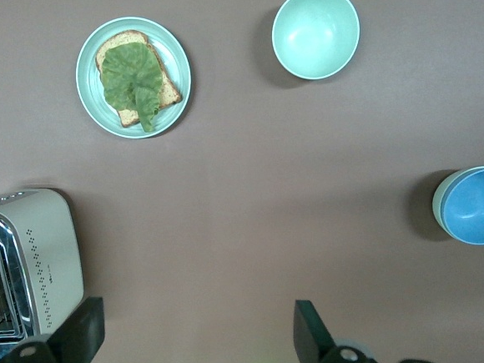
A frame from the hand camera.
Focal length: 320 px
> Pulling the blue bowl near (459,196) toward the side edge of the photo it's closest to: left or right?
right
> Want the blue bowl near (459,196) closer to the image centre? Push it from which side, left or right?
right
